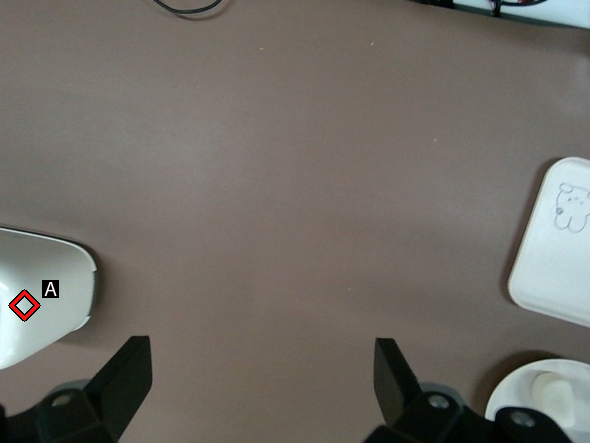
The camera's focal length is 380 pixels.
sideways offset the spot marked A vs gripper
28.2 cm left
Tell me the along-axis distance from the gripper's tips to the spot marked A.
~25.0 cm
